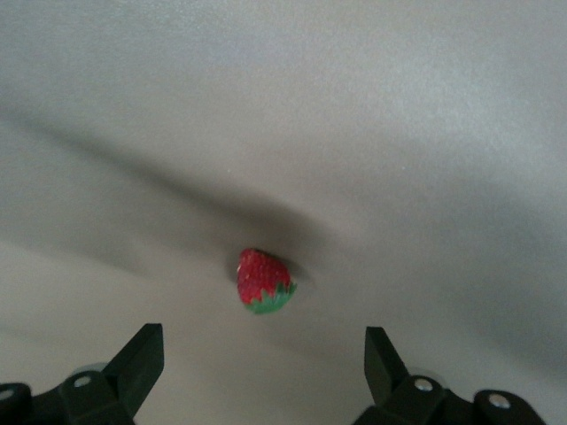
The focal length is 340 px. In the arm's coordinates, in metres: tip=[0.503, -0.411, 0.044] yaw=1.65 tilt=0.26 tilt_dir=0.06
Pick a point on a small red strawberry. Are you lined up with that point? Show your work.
Small red strawberry: pixel (267, 287)
Spot straight below the gripper: (267, 315)
Error right in the image ≈ 0.000 m
Error up in the image ≈ 0.016 m
Image right, in the arm's axes = (cos(yaw), sin(yaw)) = (cos(1.65), sin(1.65)) = (-0.079, 0.997)
Image up, in the arm's axes = (-sin(yaw), cos(yaw)) = (-0.997, -0.079)
Move = error right × image right + error up × image up = 0.000 × (-0.079, 0.997) + 0.016 × (-0.997, -0.079) = (-0.016, -0.001) m
New position = tip + move = (0.503, -0.411) + (-0.016, -0.001) = (0.487, -0.412) m
Length of the move = √((-0.016)² + (-0.001)²) = 0.016 m
Lined up (within 0.02 m)? 0.016 < 0.02, so yes
